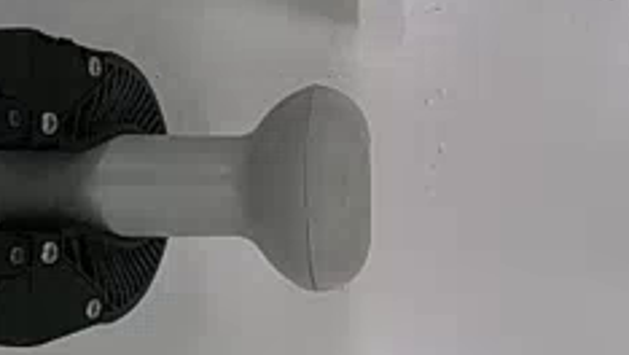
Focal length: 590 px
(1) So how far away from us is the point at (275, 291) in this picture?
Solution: Maybe 290 mm.
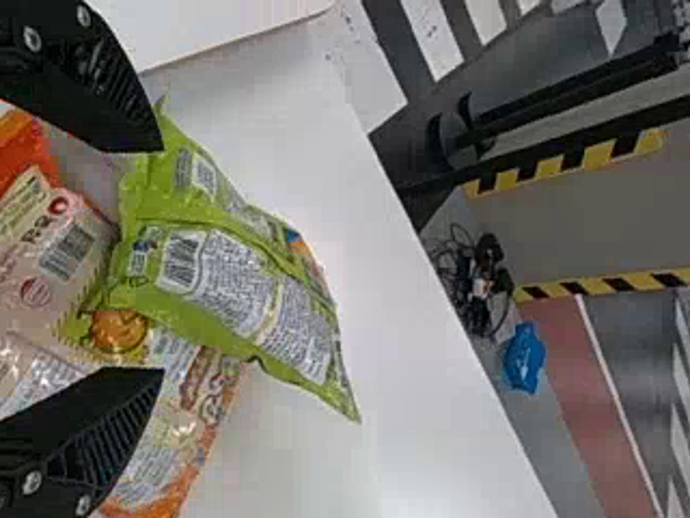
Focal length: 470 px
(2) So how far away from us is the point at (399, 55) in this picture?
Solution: Maybe 2046 mm.
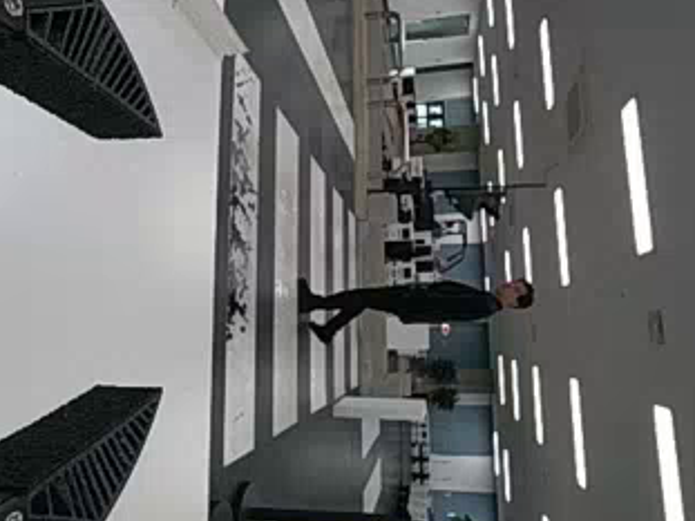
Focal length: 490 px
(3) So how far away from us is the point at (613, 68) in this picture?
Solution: Maybe 4411 mm.
